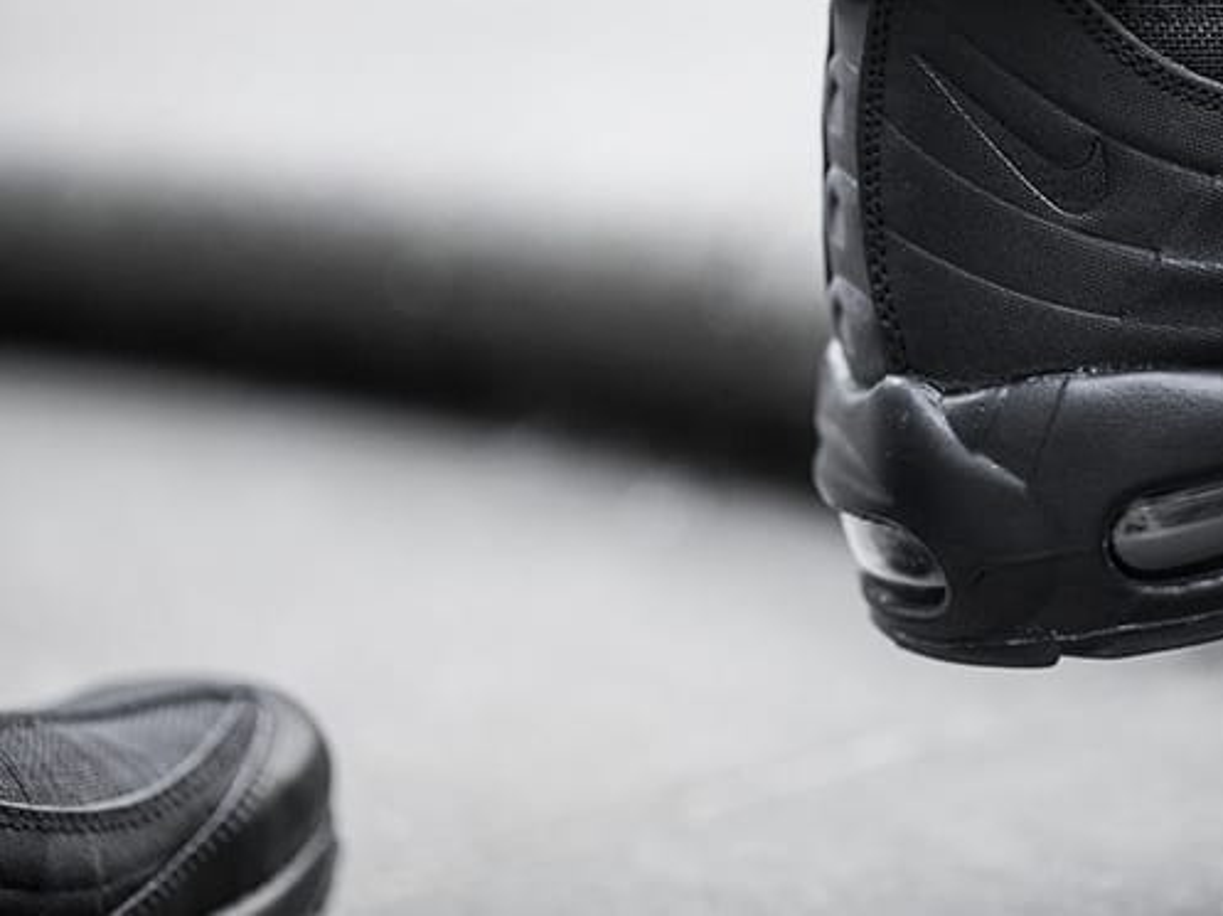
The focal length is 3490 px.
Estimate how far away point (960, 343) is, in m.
0.621
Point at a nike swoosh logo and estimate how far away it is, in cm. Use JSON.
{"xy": [1027, 134], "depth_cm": 61.5}
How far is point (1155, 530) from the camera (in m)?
0.619
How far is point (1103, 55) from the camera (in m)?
0.613
